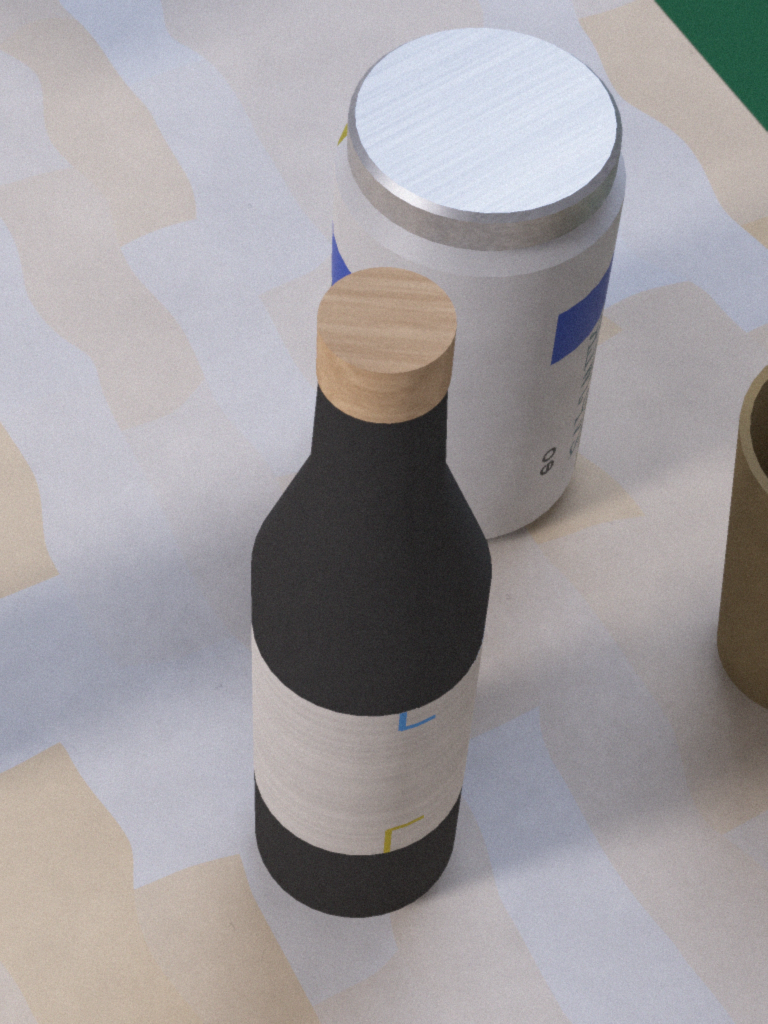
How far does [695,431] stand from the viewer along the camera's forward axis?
753 mm

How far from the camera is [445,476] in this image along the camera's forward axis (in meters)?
0.515

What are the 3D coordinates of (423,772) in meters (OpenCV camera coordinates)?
(0.010, 0.069, 0.581)

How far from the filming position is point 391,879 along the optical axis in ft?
2.054

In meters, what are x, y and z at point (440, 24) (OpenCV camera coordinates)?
(0.022, -0.191, 0.867)

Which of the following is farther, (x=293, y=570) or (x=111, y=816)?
(x=111, y=816)

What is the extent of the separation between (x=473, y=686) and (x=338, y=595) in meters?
0.068

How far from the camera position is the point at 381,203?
61.1 cm

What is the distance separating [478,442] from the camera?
2.207ft

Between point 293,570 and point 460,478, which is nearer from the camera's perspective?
point 293,570

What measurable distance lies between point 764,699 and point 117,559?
8.28 inches

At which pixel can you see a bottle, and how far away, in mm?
(368, 614), 522 mm

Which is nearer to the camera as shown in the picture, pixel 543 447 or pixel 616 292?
pixel 543 447

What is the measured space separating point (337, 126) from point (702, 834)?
316 mm

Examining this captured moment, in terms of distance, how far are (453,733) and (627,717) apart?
12.2cm

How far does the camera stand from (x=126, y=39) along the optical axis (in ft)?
2.806

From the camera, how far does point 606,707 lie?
688 mm

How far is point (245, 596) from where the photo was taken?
0.706 meters
